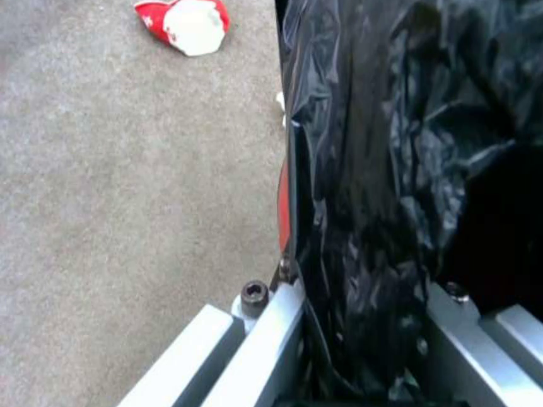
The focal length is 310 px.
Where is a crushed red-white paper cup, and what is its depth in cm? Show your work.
Location: (192, 23)
Edge pixels: (150, 31), (229, 19)
Apparent size = √((229 - 150)² + (31 - 19)²) = 80 px
Physical size ≈ 14.1 cm
Distance = focal length × physical size / apparent size = 310 × 14.1 / 80 = 54.6 cm
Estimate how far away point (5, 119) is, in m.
0.417
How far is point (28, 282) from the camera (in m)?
0.351
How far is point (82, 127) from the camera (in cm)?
44.7
